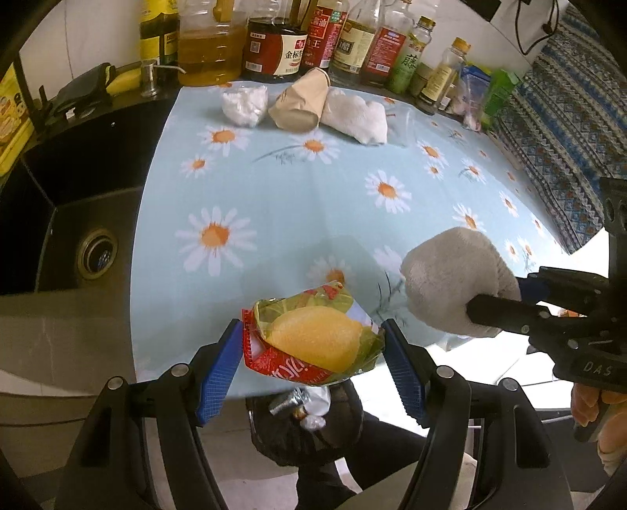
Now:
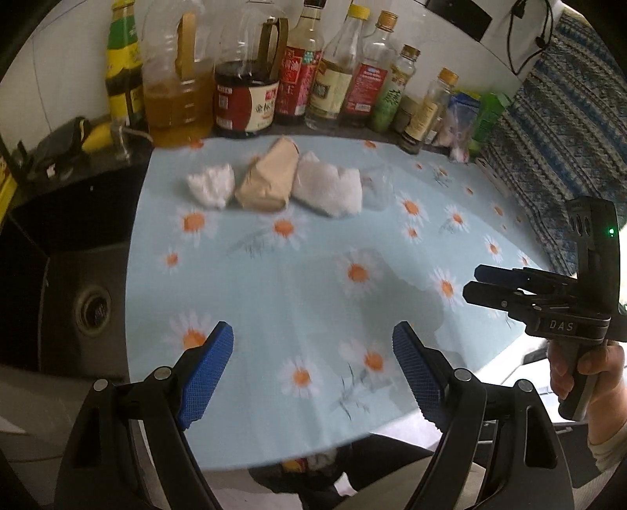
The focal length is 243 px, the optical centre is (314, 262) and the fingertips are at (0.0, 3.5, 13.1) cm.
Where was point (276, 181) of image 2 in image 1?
[309, 101]
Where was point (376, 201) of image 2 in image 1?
[399, 139]
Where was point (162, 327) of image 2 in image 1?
[179, 223]
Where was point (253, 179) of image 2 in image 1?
[288, 96]
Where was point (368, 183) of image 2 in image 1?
[390, 125]
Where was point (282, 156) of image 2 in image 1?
[314, 83]
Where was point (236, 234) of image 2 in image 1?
[267, 146]
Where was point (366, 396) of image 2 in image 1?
[404, 308]
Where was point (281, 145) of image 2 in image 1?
[314, 76]
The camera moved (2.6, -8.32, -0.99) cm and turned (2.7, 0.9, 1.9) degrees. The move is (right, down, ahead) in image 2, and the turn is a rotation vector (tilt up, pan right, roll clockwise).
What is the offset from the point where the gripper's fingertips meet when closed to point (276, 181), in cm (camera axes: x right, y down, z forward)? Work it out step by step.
In image 1: (309, 101)
Lens distortion: too large to triangulate
Estimated depth ≈ 24.6 cm
Right of the camera ≈ -4.1 cm
Down from the camera ≈ -8.6 cm
Offset = (right, down, depth) - fingertips = (-4.1, -8.6, 24.6) - (0.0, 3.5, 13.1) = (-4.1, -12.1, 11.5) cm
Is that point where the fingertips would close? no
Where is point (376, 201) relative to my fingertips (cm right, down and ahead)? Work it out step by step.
In image 1: (399, 139)
Lens distortion: too large to triangulate
Estimated depth ≈ 31.2 cm
Right of the camera ≈ 8.3 cm
Down from the camera ≈ -8.2 cm
Offset = (right, down, depth) - fingertips = (8.3, -8.2, 31.2) - (0.0, 3.5, 13.1) = (8.3, -11.7, 18.1) cm
Is that point where the fingertips would close? no
